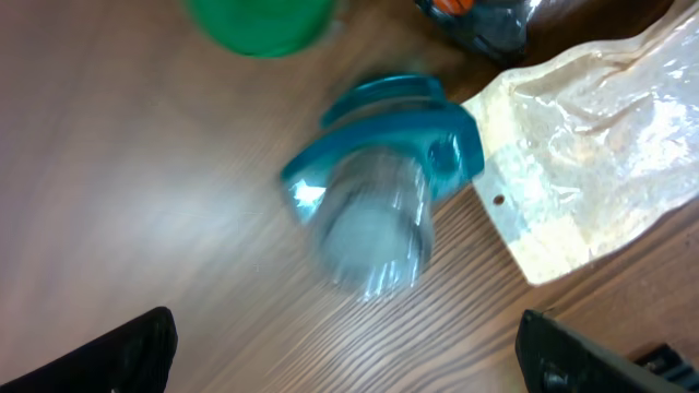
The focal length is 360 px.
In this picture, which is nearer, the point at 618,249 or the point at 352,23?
the point at 352,23

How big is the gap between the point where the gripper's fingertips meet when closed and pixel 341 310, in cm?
23.8

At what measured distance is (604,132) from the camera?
204mm

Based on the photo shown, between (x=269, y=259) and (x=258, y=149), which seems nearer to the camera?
(x=258, y=149)

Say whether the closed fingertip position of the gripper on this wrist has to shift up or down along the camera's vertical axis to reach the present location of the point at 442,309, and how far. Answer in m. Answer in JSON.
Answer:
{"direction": "down", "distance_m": 0.064}

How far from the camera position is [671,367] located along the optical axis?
0.973 feet

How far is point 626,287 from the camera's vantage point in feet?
0.92

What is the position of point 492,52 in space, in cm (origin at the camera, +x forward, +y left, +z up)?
(20.7, -8.6, 8.4)

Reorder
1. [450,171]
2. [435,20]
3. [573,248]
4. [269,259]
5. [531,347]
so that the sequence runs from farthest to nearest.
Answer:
1. [269,259]
2. [573,248]
3. [435,20]
4. [450,171]
5. [531,347]

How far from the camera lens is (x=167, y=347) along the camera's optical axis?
3.62 inches

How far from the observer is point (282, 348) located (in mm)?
351

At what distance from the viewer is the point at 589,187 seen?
22.3 centimetres

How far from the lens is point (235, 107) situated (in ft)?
0.84

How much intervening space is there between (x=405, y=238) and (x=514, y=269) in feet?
0.72

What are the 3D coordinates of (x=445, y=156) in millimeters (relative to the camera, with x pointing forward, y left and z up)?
(145, -40, 16)

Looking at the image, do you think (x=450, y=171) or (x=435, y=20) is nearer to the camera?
(x=450, y=171)

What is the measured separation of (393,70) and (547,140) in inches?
4.16

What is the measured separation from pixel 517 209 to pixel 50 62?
354 mm

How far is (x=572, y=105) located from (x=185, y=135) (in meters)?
0.26

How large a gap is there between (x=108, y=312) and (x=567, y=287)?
43.3cm

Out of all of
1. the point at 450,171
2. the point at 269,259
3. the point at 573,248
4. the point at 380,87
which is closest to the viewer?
the point at 450,171

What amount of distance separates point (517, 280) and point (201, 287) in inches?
10.98

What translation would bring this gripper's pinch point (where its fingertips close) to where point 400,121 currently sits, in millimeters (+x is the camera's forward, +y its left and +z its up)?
(47, -22, 65)

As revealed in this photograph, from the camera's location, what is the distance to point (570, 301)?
0.29 m

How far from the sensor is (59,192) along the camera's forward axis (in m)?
0.31

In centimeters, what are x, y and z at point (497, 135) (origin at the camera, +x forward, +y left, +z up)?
(22.0, -9.4, 3.7)

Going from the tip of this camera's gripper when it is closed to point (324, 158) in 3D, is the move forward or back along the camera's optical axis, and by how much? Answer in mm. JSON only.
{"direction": "forward", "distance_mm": 46}
